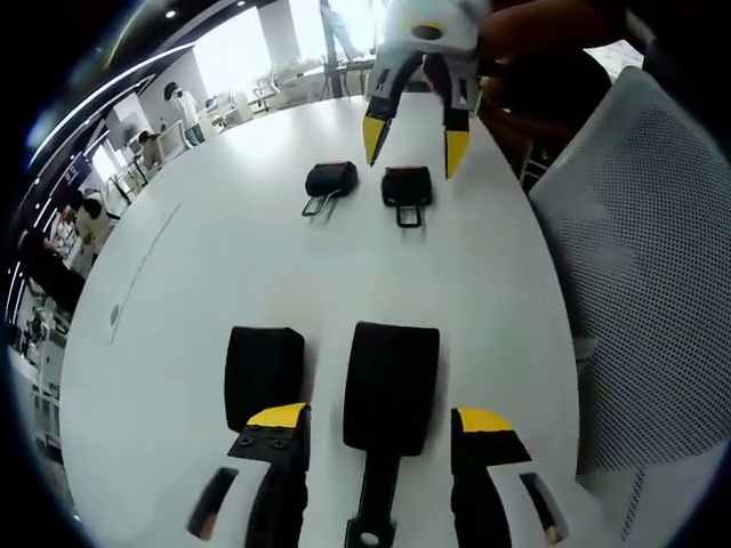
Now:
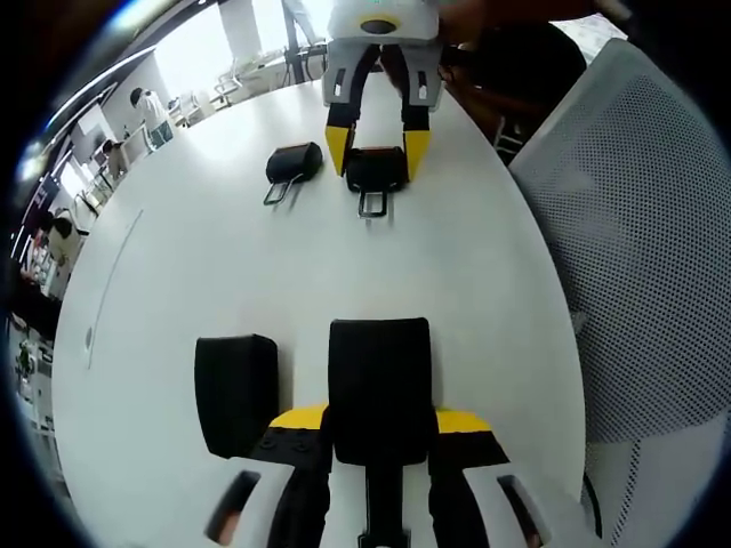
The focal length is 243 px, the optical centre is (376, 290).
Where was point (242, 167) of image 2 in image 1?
[279, 172]
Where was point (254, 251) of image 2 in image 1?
[289, 255]
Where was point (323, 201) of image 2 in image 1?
[356, 215]
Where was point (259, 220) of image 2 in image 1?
[295, 227]
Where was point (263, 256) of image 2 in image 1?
[297, 260]
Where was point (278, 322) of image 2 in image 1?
[305, 319]
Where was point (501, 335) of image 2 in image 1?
[506, 349]
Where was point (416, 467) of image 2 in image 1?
[413, 460]
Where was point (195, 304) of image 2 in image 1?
[229, 296]
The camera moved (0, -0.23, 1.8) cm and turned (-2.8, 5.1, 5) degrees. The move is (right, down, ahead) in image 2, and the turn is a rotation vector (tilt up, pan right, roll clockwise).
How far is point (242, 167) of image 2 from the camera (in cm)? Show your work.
Match in image 1: (279, 172)
Lens distortion: too large to triangulate
Estimated depth: about 22.5 cm
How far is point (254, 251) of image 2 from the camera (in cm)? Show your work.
Match in image 1: (289, 255)
Lens distortion: too large to triangulate
Estimated depth: about 16.6 cm
